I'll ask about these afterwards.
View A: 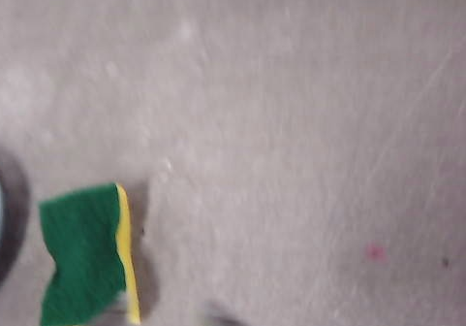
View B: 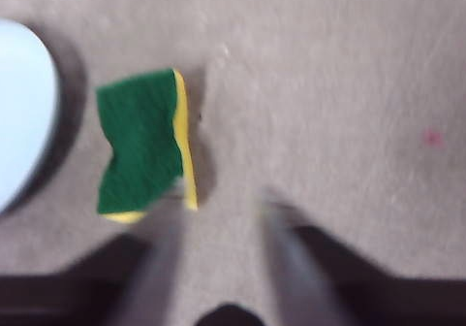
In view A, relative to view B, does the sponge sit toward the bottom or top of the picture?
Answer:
bottom
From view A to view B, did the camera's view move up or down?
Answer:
down
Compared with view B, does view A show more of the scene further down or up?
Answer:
up
